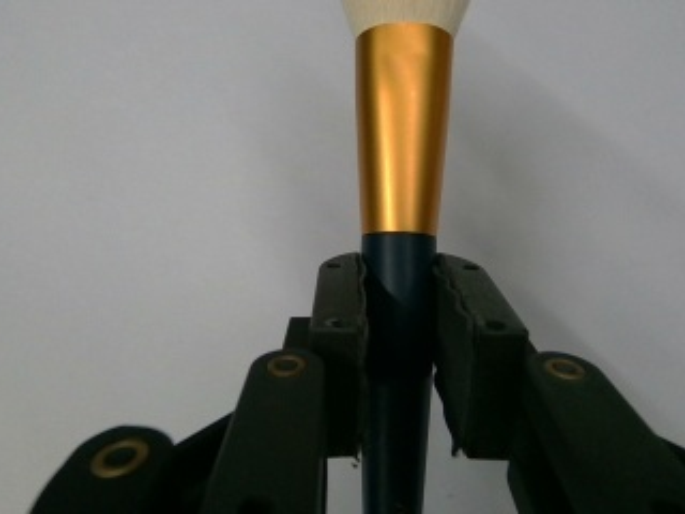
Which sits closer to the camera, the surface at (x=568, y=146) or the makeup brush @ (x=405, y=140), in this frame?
the makeup brush @ (x=405, y=140)
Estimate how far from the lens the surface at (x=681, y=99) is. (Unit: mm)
approx. 170mm
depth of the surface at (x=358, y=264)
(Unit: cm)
approx. 9cm
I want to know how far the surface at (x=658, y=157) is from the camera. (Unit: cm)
approx. 16cm
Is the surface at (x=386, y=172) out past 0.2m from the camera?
nope
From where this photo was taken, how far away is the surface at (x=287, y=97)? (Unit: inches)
approx. 7in
